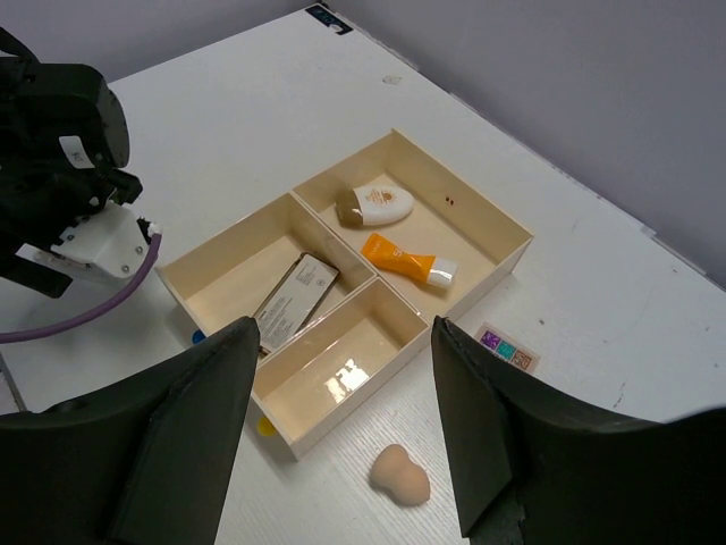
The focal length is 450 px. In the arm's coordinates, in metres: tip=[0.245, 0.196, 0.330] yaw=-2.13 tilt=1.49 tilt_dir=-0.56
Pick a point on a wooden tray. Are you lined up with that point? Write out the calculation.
Wooden tray: pixel (369, 326)
Spot straight below the gripper: (338, 489)
Error right in the image ≈ 0.027 m
Error up in the image ≈ 0.166 m
Image right, in the arm's axes = (cos(yaw), sin(yaw)) = (cos(-2.13), sin(-2.13)) = (-0.531, -0.848)
Image up, in the arm's axes = (-sin(yaw), cos(yaw)) = (0.848, -0.531)
Move = error right · image right + error up · image up = 0.027 · (-0.531, -0.848) + 0.166 · (0.848, -0.531) = (0.126, -0.111) m
New position = tip + move = (0.245, 0.196) + (0.126, -0.111) = (0.371, 0.085) m
Distance to move = √(0.126² + (-0.111)²) = 0.168 m
Lined up (within 0.02 m)? 0.168 ≥ 0.02, so no
